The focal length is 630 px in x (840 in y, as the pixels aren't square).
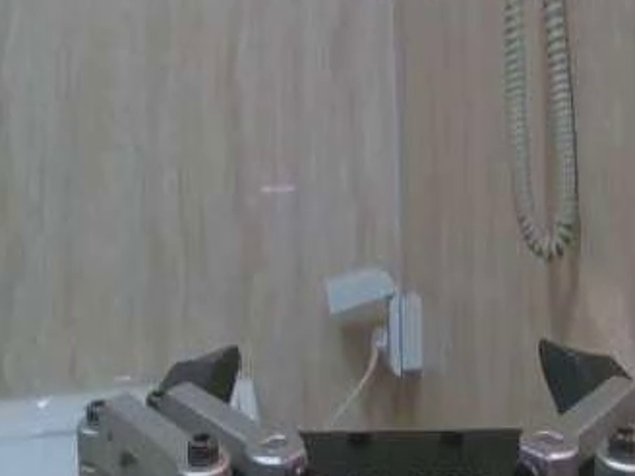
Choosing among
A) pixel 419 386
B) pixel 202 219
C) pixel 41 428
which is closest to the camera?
pixel 41 428

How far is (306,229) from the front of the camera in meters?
1.123

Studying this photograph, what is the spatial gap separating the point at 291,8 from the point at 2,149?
51.8 centimetres

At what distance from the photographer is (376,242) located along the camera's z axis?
112.4cm

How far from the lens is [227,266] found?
43.75 inches

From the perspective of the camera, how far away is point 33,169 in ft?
3.568

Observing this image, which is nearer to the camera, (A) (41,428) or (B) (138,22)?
(A) (41,428)

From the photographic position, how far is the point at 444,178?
809 millimetres

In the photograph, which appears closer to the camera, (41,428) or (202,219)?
(41,428)

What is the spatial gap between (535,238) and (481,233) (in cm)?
18.0

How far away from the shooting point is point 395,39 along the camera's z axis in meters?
1.115

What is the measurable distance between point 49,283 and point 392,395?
592 mm

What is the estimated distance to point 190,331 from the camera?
1.102 m

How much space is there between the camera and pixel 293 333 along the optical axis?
3.669ft

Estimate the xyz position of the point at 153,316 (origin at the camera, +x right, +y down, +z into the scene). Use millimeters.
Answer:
(-273, 96, 1097)

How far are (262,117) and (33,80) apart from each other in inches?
15.16

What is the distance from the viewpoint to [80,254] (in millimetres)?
1090

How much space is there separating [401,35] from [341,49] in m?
0.116

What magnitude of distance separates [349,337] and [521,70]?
0.690m

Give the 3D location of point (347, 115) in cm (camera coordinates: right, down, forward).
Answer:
(5.6, -16.8, 112.9)

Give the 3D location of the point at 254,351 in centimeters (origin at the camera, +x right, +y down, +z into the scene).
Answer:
(-10.5, 14.3, 110.7)

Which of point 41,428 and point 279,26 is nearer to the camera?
point 41,428

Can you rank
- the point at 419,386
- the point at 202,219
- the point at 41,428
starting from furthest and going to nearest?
the point at 202,219 → the point at 419,386 → the point at 41,428
